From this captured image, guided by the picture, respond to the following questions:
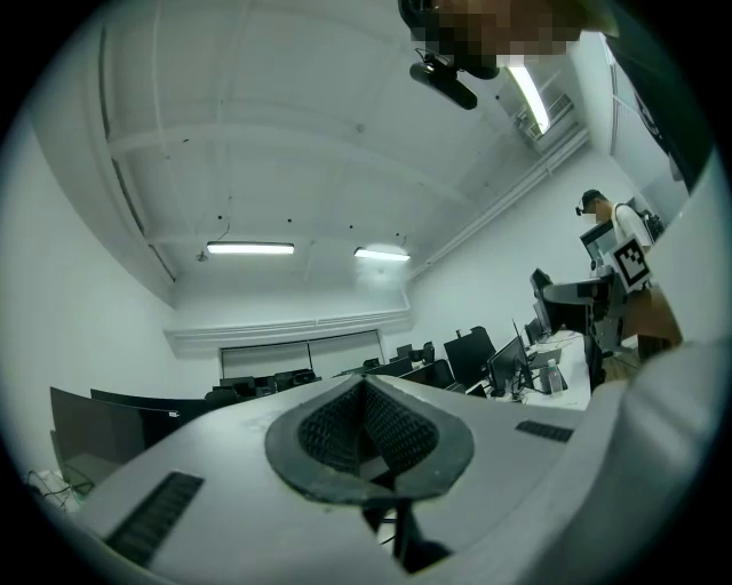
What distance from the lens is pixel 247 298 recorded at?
3.106m

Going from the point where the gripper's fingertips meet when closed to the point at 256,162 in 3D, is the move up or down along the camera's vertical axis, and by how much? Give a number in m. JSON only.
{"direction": "up", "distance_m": 1.649}

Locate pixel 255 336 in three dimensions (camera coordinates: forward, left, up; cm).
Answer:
(291.6, 206.2, -85.1)

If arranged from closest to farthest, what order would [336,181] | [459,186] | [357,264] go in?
[336,181], [459,186], [357,264]

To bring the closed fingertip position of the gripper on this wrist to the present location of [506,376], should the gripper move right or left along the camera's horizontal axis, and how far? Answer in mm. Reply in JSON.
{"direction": "right", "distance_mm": 1034}

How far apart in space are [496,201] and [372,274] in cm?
325.5

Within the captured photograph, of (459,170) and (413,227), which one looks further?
(413,227)

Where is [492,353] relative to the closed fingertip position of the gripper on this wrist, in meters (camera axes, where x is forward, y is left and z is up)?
(1.230, -1.184, -0.523)

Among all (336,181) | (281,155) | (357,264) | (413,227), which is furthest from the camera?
(357,264)

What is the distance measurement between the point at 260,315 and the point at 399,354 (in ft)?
10.831

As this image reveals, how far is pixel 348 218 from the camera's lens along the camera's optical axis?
2.937m

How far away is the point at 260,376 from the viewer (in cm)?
307.2

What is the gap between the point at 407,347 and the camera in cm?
443.2

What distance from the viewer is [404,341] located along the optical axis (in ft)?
15.454

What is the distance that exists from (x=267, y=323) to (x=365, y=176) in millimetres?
2942

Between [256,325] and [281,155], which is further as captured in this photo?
[256,325]

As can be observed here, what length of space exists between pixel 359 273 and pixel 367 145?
2.971 metres

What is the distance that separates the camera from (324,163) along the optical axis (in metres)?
1.934

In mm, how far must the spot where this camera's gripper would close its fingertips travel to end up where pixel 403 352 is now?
4497

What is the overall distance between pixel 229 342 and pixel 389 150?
420.2 centimetres

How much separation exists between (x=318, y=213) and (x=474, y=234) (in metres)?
3.083

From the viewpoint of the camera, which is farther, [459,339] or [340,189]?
[340,189]

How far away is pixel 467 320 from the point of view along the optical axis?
3.362 metres

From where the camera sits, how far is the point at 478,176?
2.515 meters

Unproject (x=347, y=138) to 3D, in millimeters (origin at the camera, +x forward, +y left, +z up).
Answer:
(1691, 207, 1873)

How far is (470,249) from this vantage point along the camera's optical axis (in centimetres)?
323.6

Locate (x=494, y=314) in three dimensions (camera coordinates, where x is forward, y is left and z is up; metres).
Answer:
(2.845, -2.508, -0.442)
